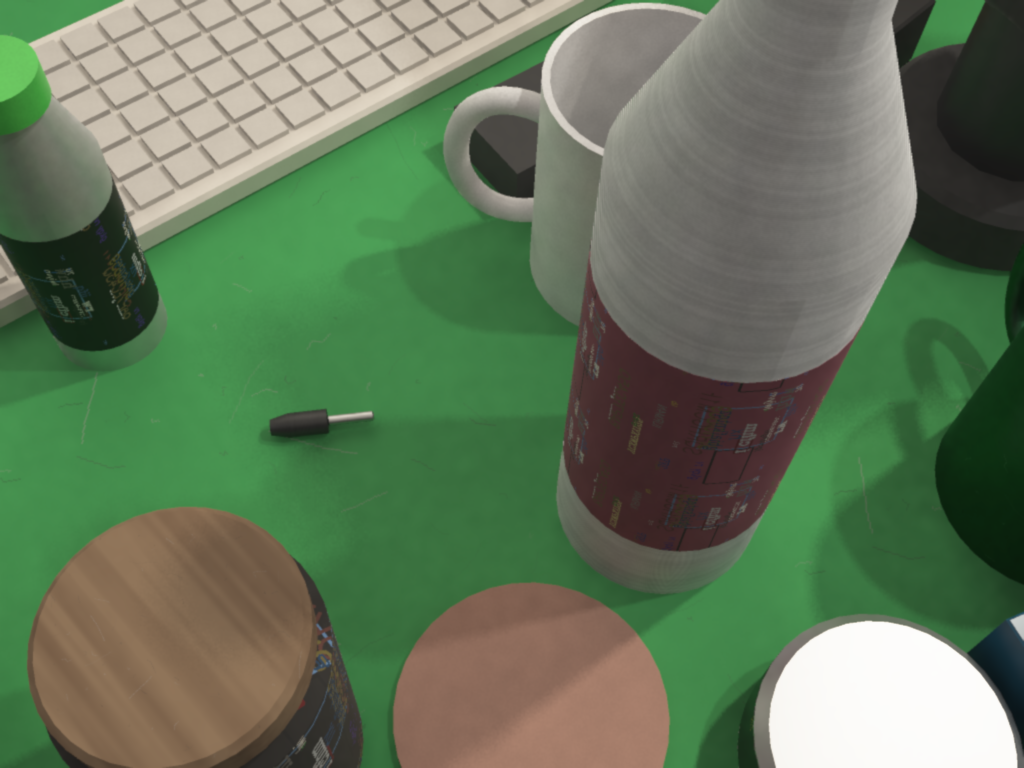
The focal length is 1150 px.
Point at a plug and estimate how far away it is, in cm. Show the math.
Pixel: (313, 422)
Edge pixels: (270, 427), (373, 415)
Size in pixels = sqrt((373 - 270)^2 + (427 - 415)^2) = 104 px
Real size ≈ 3.9 cm
Distance from the camera = focal length * real size / size in pixels = 1150 * 3.9 / 104 = 43.1 cm
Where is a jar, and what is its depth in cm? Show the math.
Pixel: (190, 652)
Edge pixels: (29, 637), (335, 637)
Size in pixels = 335 - 29 = 306 px
Real size ≈ 7.4 cm
Distance from the camera = focal length * real size / size in pixels = 1150 * 7.4 / 306 = 27.8 cm
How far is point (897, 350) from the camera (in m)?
0.477
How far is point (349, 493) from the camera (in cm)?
43.7
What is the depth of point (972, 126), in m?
0.472
